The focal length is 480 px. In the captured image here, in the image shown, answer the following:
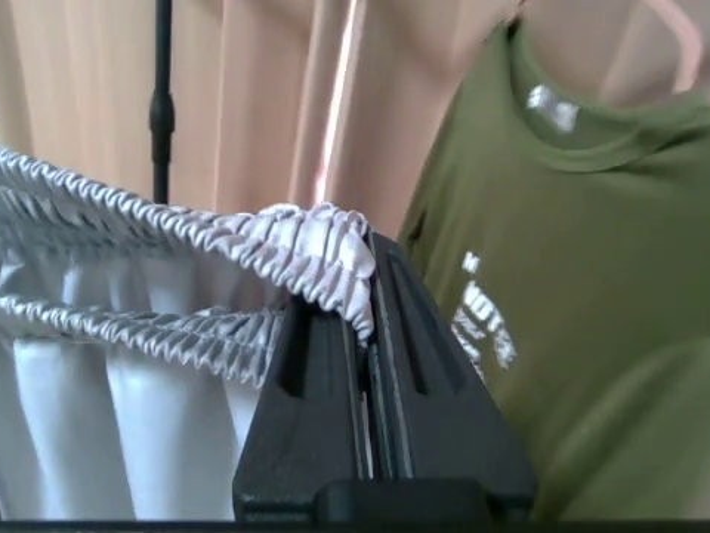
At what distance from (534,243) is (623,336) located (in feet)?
0.336

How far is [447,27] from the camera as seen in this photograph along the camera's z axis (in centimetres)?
57.7

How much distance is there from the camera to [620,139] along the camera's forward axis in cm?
25.7

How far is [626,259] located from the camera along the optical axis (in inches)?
9.38

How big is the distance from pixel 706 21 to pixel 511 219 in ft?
0.838

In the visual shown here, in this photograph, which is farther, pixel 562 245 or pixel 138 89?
pixel 138 89

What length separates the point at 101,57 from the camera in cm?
96.2

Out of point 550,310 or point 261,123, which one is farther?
point 261,123

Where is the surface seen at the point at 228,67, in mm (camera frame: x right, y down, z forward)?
(-200, -314, 746)

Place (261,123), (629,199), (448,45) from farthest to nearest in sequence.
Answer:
(261,123) → (448,45) → (629,199)

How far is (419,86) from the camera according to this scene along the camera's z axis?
0.630 m

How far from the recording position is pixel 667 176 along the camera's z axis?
0.721 feet

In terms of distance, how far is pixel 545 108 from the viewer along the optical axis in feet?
1.112

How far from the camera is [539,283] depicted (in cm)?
31.1

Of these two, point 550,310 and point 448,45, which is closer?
point 550,310

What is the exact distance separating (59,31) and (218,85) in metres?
0.542

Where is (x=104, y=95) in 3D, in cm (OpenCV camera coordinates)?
(-54.7, -37.3, 100.8)

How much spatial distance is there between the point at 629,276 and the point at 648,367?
0.144 ft

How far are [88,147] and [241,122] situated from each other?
556mm

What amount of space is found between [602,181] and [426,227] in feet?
0.940

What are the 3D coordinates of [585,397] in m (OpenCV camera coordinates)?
(0.116, 0.067, 0.253)

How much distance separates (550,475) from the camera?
0.892 ft

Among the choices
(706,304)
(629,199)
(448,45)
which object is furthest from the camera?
(448,45)
